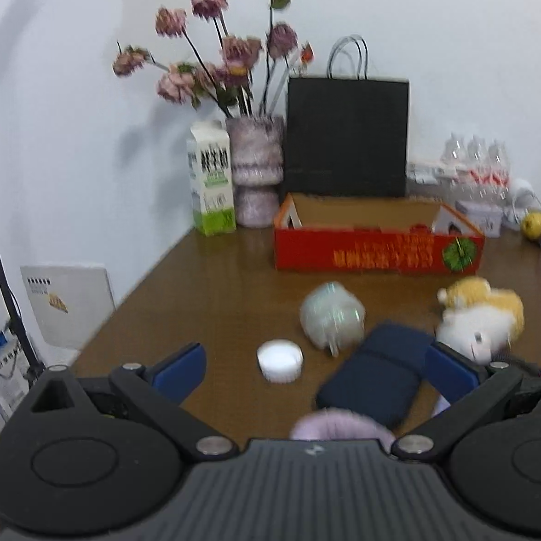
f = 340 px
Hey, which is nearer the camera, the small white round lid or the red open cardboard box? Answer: The small white round lid
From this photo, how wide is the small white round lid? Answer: Roughly 1.7 inches
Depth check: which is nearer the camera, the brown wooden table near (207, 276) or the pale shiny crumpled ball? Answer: The pale shiny crumpled ball
